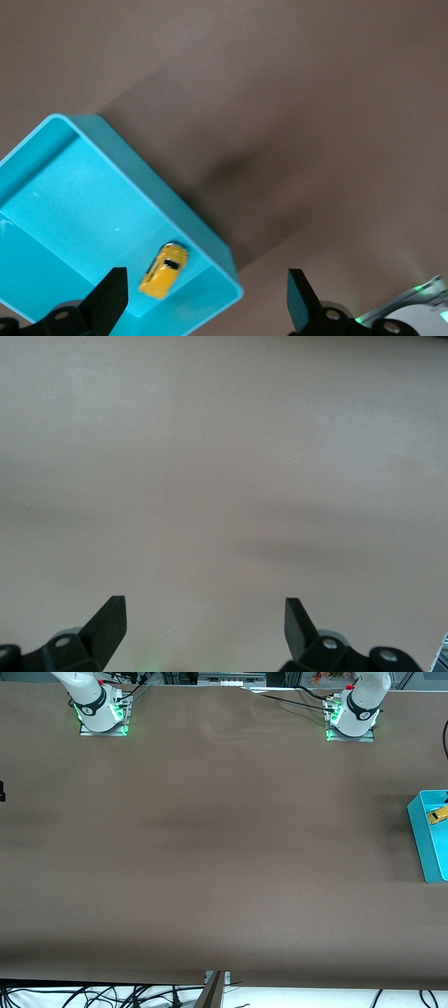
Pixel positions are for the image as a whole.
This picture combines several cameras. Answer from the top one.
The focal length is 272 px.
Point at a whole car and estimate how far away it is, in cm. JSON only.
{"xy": [164, 270], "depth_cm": 42.4}
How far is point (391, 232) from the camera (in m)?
0.471
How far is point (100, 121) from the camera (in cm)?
35.7
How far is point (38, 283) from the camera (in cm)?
37.7
